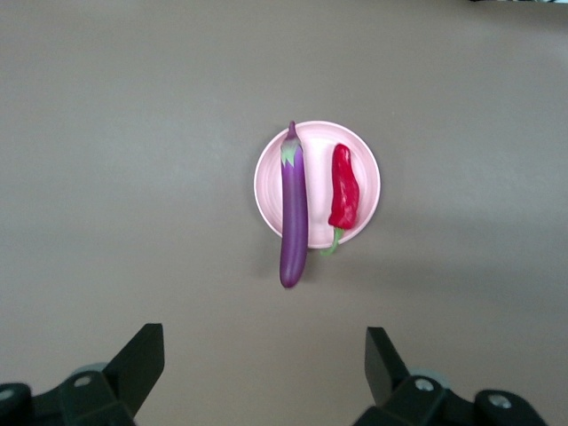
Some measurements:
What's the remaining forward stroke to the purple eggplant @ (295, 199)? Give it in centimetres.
35
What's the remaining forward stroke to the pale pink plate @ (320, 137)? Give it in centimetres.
40
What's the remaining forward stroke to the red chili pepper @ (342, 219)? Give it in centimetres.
37
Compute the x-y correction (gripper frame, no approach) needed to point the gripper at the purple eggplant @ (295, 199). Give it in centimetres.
2 right; 6 up
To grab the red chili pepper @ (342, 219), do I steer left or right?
right
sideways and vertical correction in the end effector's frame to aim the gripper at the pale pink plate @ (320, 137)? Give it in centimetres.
6 right; 16 up
